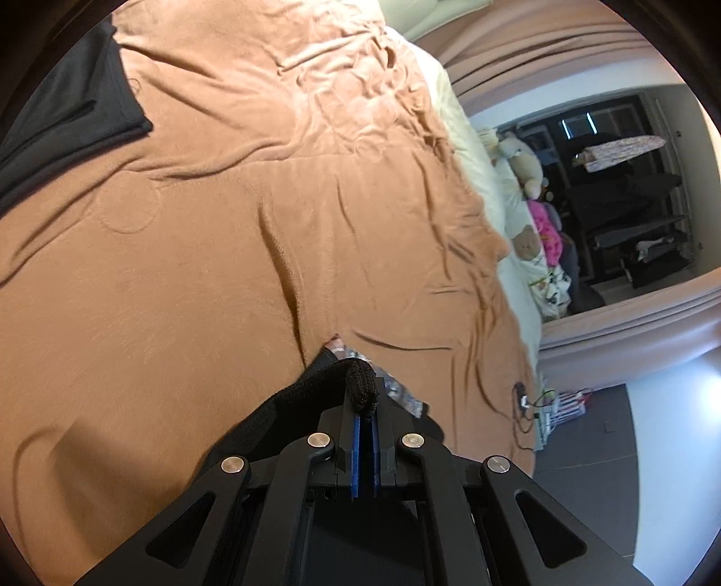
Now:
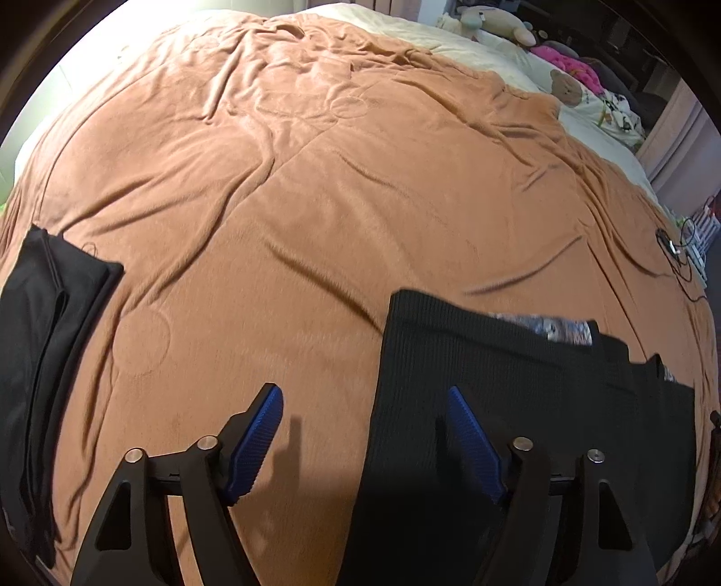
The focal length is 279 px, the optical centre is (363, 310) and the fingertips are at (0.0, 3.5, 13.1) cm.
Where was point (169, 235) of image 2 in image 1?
[199, 139]
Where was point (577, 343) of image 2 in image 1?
[408, 411]
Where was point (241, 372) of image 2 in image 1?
[194, 283]
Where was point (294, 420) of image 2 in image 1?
[213, 338]
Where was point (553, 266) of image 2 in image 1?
[419, 353]
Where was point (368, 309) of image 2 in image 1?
[298, 299]
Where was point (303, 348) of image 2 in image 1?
[242, 296]
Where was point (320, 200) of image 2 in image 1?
[306, 205]
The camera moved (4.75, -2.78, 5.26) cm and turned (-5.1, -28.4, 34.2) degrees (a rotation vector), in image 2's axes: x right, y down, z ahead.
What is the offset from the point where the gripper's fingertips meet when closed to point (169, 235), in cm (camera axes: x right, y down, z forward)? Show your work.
Same point in image 1: (199, 139)
Lens distortion: too large to triangulate
Estimated depth ≈ 18.4 cm
Right of the camera ≈ -16.1 cm
Down from the camera ≈ -6.2 cm
Offset = (right, down, depth) − fingertips = (-16.1, -6.2, 18.4) − (0.0, 3.5, 13.1) = (-16.1, -9.7, 5.3) cm
If I closed now, would that point be between the fingertips? no
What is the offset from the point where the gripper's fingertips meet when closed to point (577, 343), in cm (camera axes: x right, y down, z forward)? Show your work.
Same point in image 1: (408, 411)
Lens distortion: too large to triangulate
Estimated depth ≈ 18.4 cm
Right of the camera ≈ 18.3 cm
Down from the camera ≈ 2.9 cm
Offset = (right, down, depth) − fingertips = (18.3, 2.9, 18.4) − (0.0, 3.5, 13.1) = (18.3, -0.6, 5.3) cm
If I closed now, would that point be between the fingertips? no
